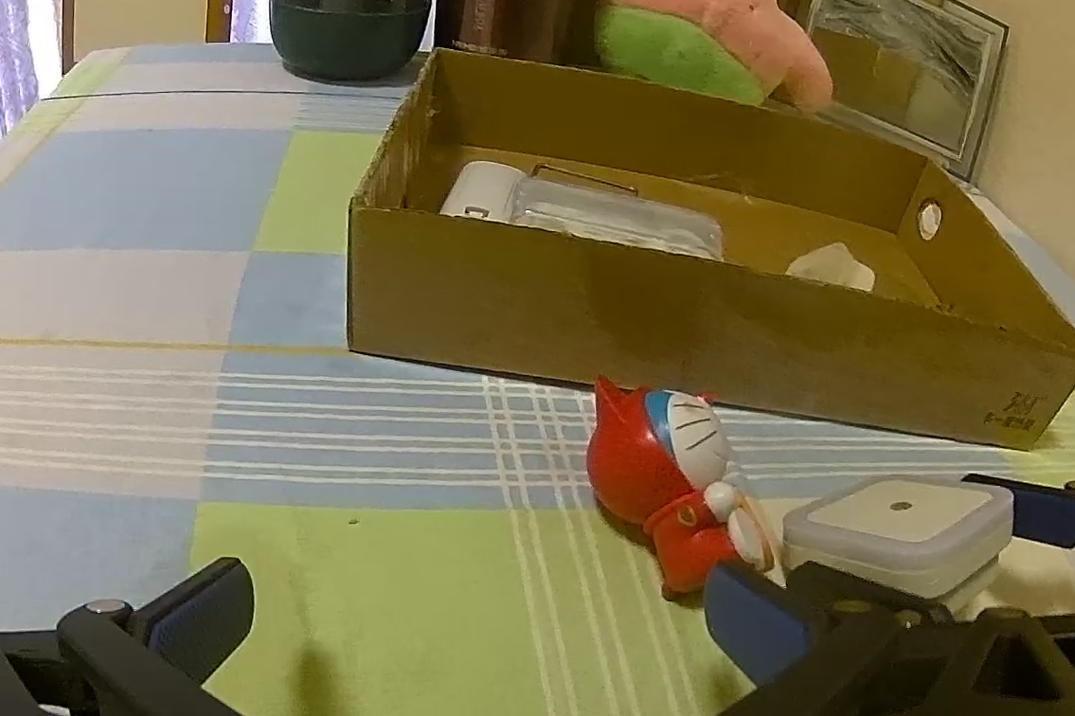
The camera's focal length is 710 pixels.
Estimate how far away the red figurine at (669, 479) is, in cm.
21.5
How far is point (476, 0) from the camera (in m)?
0.463
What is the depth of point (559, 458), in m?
0.244
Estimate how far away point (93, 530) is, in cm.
19.1
